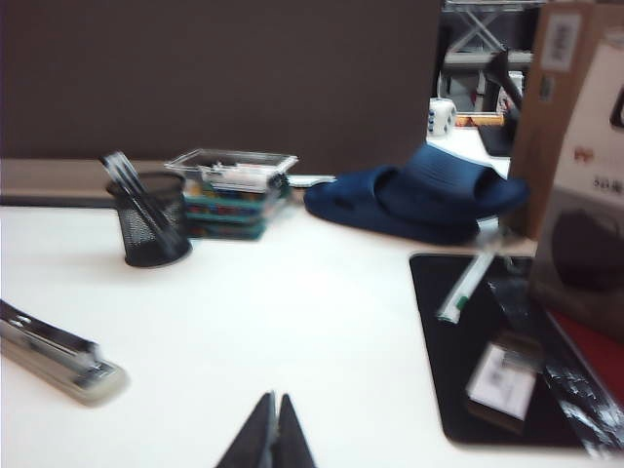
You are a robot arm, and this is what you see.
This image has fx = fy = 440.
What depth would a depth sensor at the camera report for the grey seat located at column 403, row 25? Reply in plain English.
I can't tell, because I don't see any grey seat.

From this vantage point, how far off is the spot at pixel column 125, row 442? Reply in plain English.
The distance from the camera to the spot at pixel column 125, row 442 is 31.6 centimeters.

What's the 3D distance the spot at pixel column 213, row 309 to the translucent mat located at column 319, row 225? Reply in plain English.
I can't spot any translucent mat.

